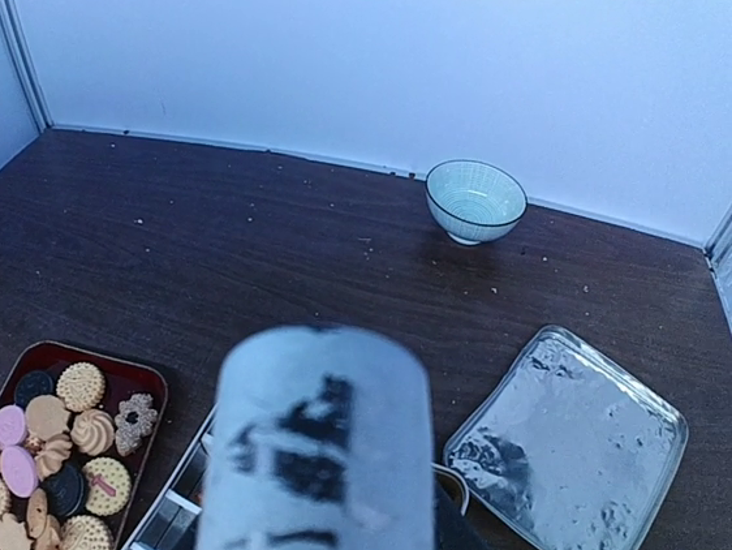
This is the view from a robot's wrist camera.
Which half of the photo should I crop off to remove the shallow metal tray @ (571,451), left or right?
right
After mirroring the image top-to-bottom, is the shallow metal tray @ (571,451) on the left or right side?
right
